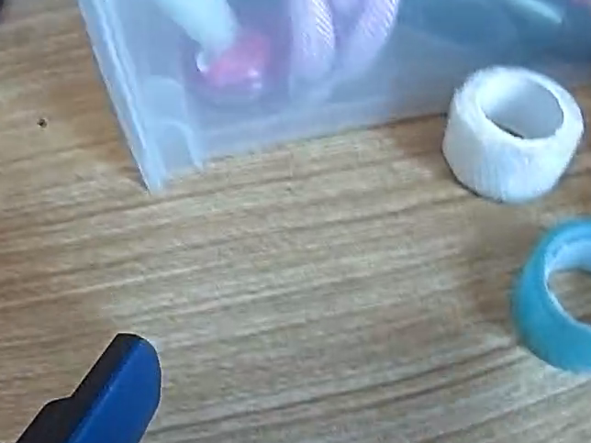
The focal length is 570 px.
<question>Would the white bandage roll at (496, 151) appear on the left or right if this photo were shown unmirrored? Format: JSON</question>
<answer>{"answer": "right"}</answer>
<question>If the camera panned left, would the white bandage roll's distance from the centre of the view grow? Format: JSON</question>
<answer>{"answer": "yes"}</answer>
